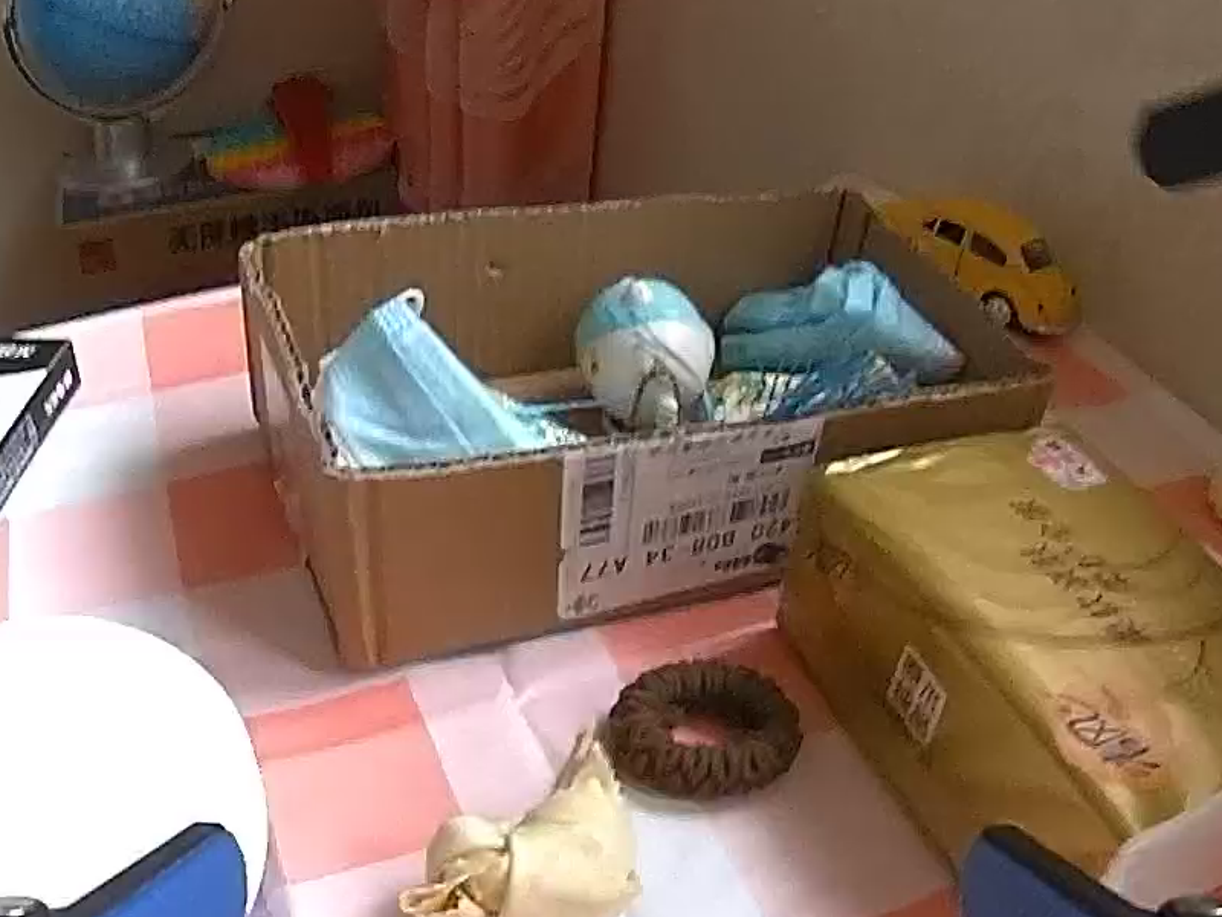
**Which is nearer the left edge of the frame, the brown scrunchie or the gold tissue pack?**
the brown scrunchie

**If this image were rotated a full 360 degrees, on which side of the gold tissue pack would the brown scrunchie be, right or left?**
left

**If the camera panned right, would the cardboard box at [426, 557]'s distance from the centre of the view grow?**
yes

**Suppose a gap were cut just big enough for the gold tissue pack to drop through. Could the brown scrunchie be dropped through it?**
yes

